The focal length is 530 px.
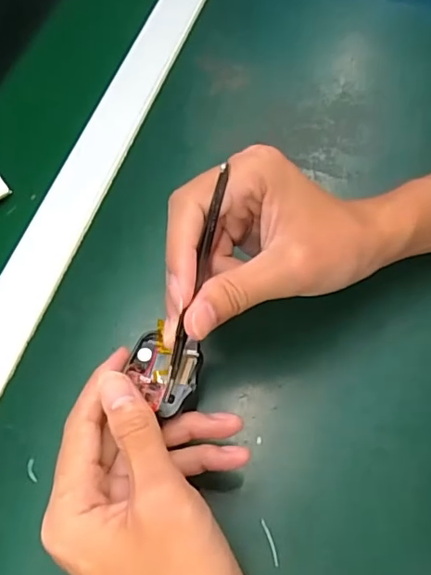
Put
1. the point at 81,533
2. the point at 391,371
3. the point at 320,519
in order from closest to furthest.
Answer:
1. the point at 81,533
2. the point at 320,519
3. the point at 391,371

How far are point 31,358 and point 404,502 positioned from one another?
0.233m

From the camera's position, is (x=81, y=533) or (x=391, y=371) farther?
(x=391, y=371)

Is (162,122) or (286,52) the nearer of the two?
(162,122)

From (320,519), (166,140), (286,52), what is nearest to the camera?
(320,519)

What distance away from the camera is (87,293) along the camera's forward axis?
34.7 cm

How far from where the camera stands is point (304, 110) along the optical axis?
0.426 metres

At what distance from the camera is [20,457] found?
303 millimetres

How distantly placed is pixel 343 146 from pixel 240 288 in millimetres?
204

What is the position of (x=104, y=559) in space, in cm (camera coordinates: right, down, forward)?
(-4.6, 11.2, 21.7)

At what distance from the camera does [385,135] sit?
41.5 cm

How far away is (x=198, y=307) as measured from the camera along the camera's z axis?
250mm

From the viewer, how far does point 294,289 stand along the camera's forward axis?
0.859 ft

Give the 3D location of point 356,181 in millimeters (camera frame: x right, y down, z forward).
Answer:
(103, -78, 391)

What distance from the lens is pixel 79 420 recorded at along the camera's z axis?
25.1 cm

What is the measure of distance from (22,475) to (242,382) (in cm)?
13.8

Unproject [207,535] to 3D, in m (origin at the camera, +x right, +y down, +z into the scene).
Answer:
(-0.004, 0.101, 0.217)

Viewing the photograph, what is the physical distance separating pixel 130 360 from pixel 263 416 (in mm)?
90

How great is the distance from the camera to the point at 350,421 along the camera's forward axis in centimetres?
31.5

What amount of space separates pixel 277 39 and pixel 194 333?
33.4 cm

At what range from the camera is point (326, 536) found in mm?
287

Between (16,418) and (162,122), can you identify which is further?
(162,122)

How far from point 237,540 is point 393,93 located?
35.4cm
